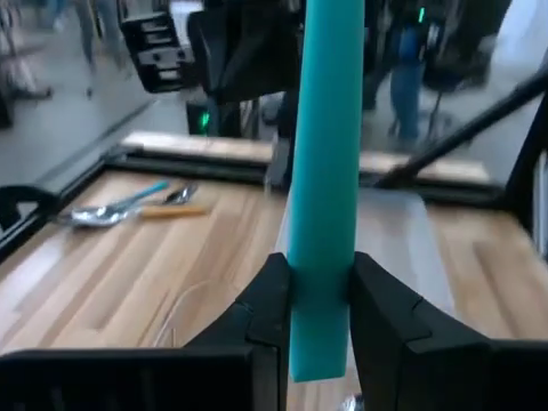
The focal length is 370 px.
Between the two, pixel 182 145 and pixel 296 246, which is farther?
pixel 182 145

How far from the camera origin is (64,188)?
0.616 m

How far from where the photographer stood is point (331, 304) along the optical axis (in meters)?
0.095

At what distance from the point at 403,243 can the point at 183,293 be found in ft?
1.033

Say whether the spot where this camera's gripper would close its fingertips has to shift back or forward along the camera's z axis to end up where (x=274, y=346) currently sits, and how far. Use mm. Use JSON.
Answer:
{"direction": "back", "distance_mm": 51}

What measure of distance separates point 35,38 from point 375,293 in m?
6.672

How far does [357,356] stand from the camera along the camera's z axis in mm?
82

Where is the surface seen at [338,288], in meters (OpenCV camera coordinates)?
(0.017, 0.021, 0.095)

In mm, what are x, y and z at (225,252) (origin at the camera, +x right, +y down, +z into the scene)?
(-67, 66, 516)

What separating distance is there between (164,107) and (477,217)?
3458 millimetres

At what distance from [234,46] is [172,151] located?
543mm

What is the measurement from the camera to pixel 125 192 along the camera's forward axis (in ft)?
2.109

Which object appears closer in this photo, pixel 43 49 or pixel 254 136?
pixel 254 136

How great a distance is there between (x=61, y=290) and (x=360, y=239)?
39.8cm

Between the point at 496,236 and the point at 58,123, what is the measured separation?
3558mm

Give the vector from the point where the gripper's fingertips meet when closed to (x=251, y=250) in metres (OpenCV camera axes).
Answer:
(-0.044, 0.043, 0.412)

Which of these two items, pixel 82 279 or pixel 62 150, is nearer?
pixel 82 279

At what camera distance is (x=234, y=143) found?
80.1 centimetres

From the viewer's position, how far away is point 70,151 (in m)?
2.802

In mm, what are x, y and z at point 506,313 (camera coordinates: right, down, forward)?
(277, 129, 430)

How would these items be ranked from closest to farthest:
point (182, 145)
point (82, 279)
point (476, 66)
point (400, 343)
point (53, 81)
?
point (400, 343), point (82, 279), point (182, 145), point (476, 66), point (53, 81)

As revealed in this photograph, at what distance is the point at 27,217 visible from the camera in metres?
0.549

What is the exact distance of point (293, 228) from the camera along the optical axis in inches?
3.79

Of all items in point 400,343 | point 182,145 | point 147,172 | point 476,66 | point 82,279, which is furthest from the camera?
point 476,66

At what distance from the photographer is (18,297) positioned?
44.1cm

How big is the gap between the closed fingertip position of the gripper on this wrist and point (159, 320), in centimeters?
35.6

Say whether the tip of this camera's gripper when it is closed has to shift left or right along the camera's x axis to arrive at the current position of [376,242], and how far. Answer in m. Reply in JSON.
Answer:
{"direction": "right", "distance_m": 0.136}
